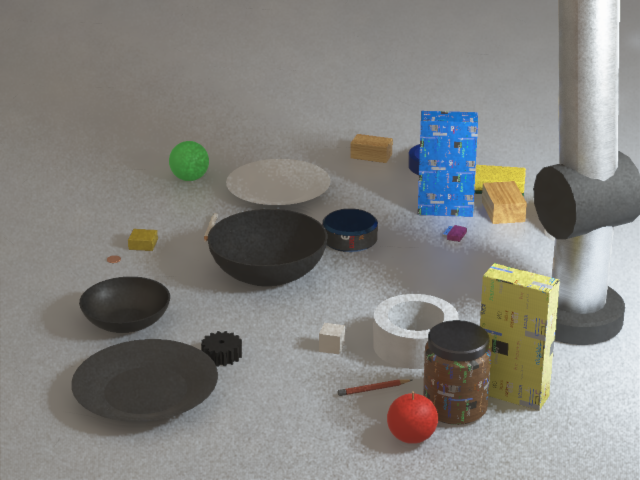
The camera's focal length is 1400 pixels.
The spot at pixel (28,54) is at a depth of 285 cm.
As far as I can tell, the box at (519,333) is 173 cm from the camera.
From where the picture was taken, the cube at (331,338) is about 187 cm away.
The estimated depth of the block at (142,239) from the camera is 212 cm.
From where the picture was taken, the spot at pixel (376,153) is about 240 cm away.
